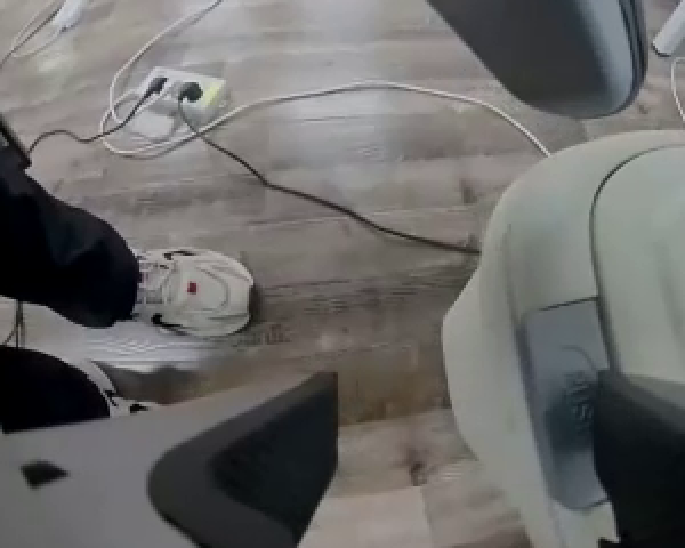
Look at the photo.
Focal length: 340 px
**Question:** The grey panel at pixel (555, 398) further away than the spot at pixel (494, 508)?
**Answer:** No

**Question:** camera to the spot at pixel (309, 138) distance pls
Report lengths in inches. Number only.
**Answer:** 23.9

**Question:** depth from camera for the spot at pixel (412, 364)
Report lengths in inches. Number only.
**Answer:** 19.2

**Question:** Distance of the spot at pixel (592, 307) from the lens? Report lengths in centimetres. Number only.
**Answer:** 9.6

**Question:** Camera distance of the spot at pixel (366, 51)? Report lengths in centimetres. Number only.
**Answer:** 65.8

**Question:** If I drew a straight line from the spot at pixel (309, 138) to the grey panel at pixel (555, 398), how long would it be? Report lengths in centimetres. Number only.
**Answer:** 59.8

